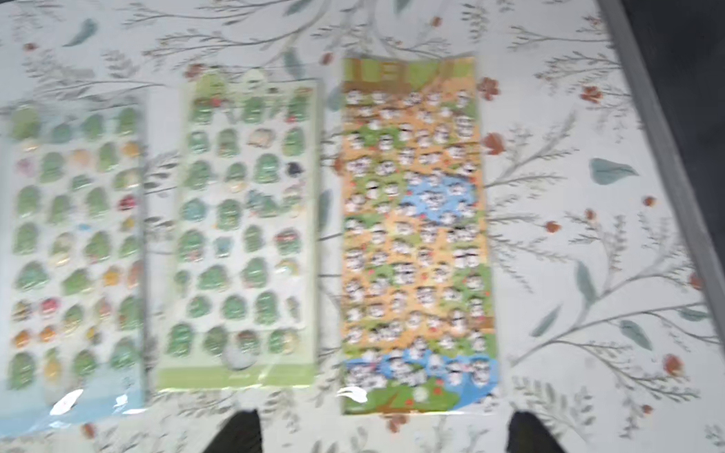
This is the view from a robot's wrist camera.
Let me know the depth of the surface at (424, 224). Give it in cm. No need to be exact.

31 cm

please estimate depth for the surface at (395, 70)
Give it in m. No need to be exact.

0.33 m

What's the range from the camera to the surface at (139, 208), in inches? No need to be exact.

13 in

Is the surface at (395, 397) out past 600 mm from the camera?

no

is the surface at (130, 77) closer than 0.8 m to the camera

yes

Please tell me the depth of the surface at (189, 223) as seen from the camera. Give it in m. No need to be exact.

0.32 m

